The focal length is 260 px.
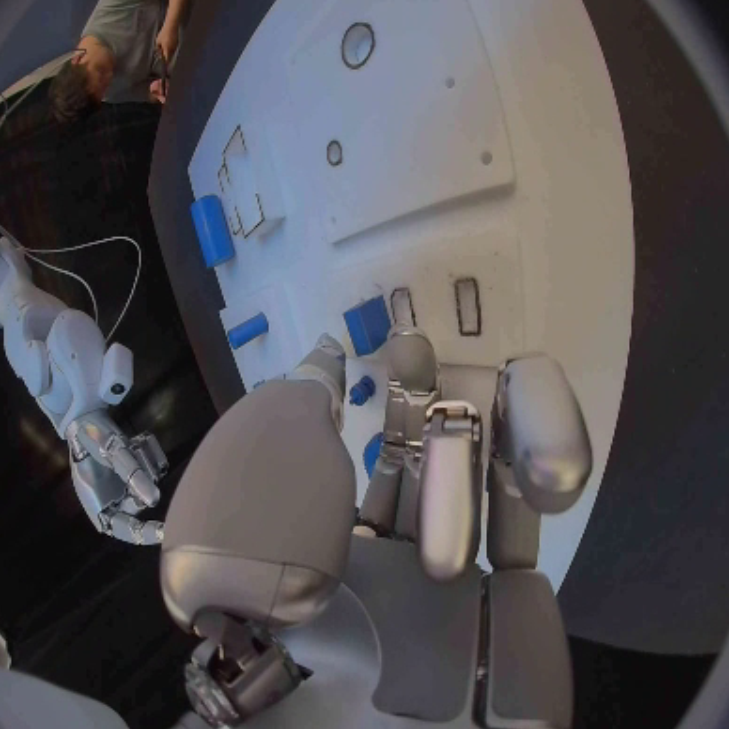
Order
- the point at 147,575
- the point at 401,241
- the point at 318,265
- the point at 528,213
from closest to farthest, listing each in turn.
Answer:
1. the point at 528,213
2. the point at 401,241
3. the point at 318,265
4. the point at 147,575

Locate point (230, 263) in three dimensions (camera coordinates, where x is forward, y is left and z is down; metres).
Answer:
(0.229, 0.133, -0.083)

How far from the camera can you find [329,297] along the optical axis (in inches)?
6.36

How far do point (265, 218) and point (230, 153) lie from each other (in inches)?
2.24

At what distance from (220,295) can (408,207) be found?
26.9 centimetres

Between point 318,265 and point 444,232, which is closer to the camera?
point 444,232

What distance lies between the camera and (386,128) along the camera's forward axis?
10.1 cm

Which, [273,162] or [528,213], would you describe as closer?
[528,213]

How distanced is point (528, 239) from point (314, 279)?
126 mm

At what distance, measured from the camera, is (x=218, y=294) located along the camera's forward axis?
290 mm

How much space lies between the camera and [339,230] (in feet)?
0.443

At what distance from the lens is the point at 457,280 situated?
109mm

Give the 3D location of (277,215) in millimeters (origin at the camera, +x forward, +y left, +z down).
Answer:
(159, 58, -83)

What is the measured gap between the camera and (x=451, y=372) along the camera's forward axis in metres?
0.125

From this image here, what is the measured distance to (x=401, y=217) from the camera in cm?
11.6

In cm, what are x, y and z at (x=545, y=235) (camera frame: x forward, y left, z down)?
(8.5, -7.3, -4.2)

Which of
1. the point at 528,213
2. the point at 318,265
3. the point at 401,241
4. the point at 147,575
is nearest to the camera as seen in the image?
the point at 528,213

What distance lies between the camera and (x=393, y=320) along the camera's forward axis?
5.32 inches

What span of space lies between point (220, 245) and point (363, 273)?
15.6 centimetres

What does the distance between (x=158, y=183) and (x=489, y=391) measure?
54.4 cm

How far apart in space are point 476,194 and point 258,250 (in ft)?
0.553

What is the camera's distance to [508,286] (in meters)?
0.097

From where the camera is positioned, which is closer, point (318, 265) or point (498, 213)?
point (498, 213)
